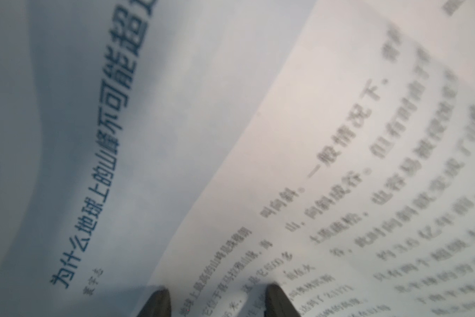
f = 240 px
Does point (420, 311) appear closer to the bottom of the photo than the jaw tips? Yes.
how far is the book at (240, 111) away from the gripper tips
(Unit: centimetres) The gap is 6.6 centimetres.
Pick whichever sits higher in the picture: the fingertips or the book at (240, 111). The book at (240, 111) is higher in the picture.
